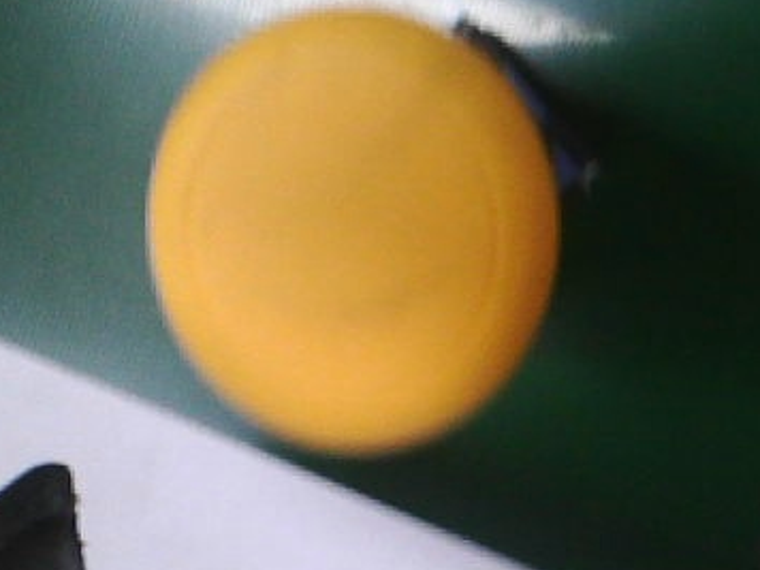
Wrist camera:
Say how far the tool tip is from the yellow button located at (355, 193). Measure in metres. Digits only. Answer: 0.042
